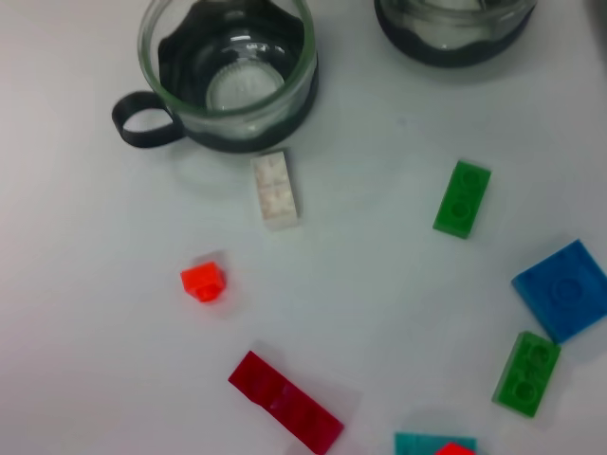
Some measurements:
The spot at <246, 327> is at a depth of 0.255 m.
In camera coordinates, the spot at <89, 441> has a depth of 0.248 m.
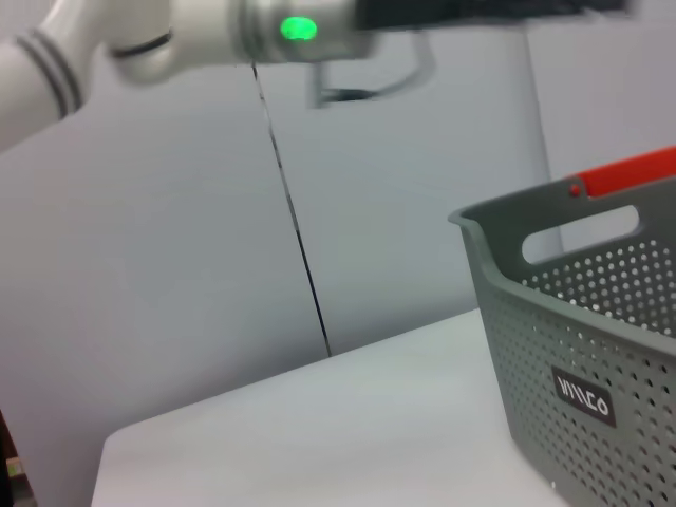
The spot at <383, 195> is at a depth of 0.839 m.
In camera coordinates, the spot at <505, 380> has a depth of 0.476 m.
